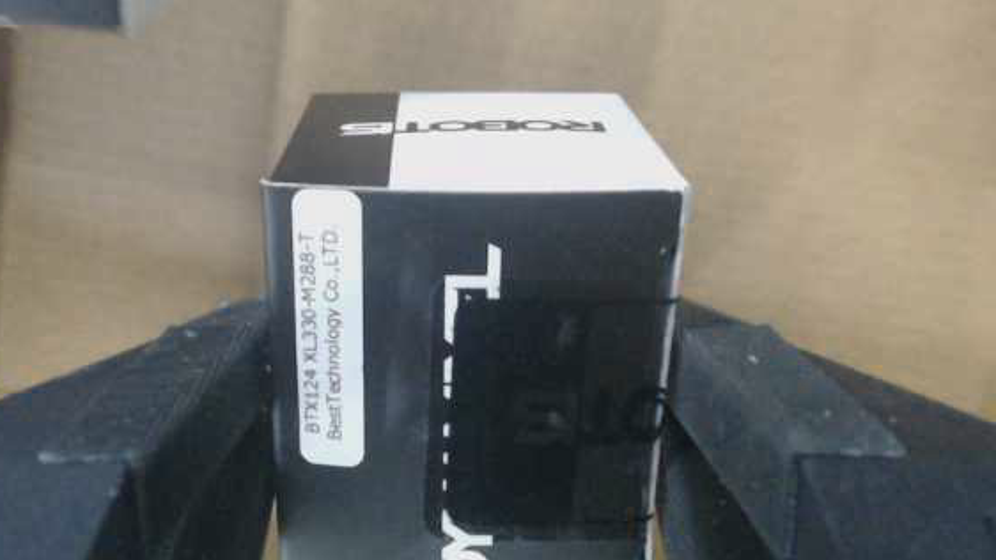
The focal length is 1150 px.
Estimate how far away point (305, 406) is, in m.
0.13
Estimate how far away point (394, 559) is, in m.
0.14
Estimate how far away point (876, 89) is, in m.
0.19
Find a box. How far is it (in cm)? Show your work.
Position in the image: (474, 248)
Endpoints: (273, 358), (667, 358)
Size in pixels = 667 - 273 = 394 px
Actual size ~ 4.5 cm
Distance = focal length * actual size / size in pixels = 1150 * 4.5 / 394 = 13.1 cm
